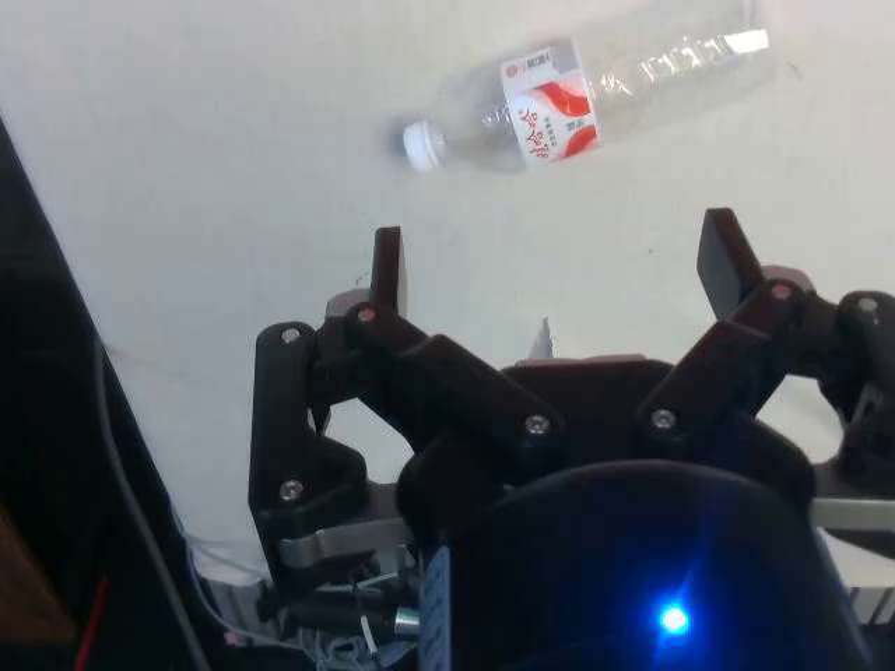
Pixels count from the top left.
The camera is 53.6 centimetres above the work surface.
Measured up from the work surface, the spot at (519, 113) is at 6.3 centimetres.
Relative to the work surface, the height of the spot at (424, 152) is 4.7 centimetres.
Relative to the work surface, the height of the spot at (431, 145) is 4.6 centimetres.
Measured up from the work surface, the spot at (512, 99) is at 5.8 centimetres.
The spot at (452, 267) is 0.0 centimetres above the work surface.
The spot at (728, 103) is 0.0 centimetres above the work surface.
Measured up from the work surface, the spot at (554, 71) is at 5.0 centimetres.
